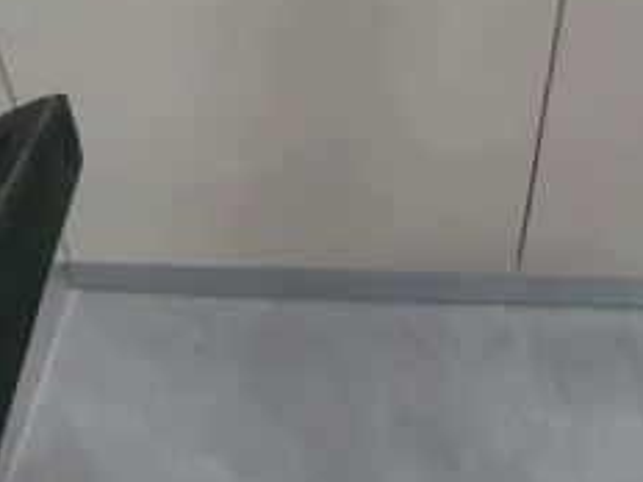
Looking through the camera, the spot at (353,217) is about 74.4 cm away.
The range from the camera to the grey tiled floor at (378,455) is 79.6 cm.
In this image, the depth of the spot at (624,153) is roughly 68.6 cm.
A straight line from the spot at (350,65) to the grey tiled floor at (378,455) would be 35.0 cm long.
